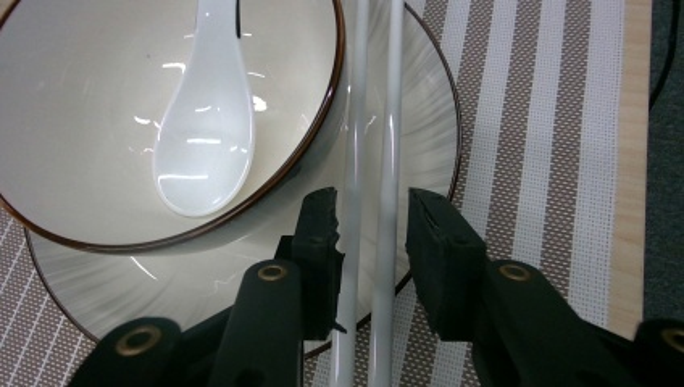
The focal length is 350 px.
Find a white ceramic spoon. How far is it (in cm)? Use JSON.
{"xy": [205, 139], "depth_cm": 13.3}
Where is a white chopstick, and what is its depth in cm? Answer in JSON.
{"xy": [383, 291], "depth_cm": 10.6}
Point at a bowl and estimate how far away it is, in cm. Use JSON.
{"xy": [95, 54], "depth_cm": 13.5}
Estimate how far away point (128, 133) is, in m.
0.145
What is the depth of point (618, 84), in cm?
15.7
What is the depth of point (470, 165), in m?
0.156
